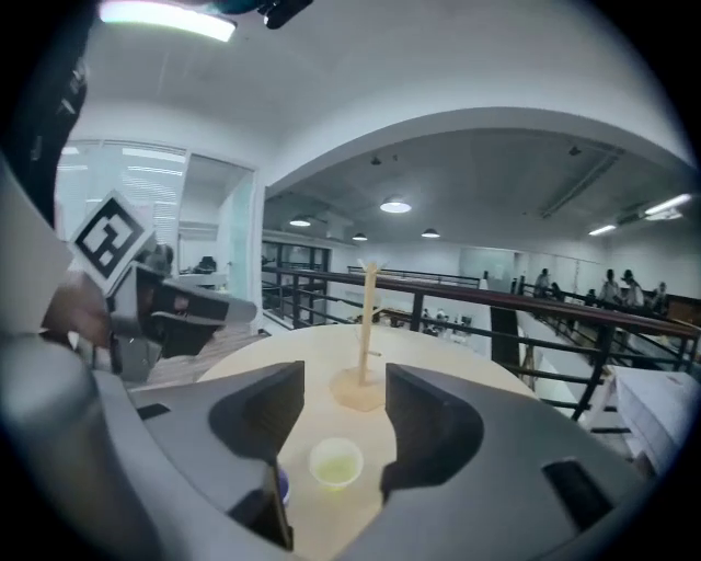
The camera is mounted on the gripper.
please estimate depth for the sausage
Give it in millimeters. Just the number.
sausage not visible
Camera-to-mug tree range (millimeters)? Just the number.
369
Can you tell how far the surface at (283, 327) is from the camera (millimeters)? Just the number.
2178
